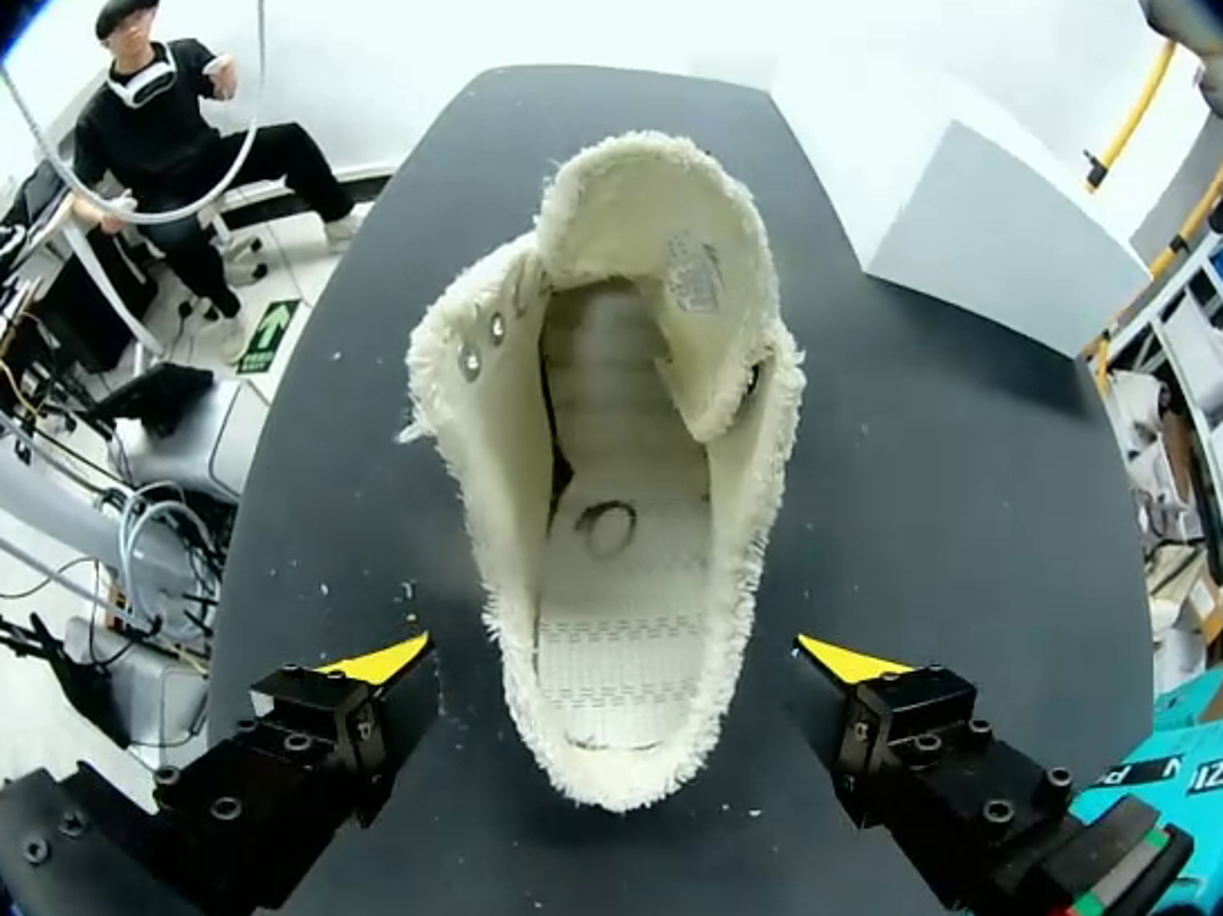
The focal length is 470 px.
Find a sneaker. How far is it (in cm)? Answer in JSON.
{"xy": [622, 564], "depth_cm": 17.7}
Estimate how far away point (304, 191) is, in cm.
97.3
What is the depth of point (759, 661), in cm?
17.6
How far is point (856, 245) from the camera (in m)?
0.288
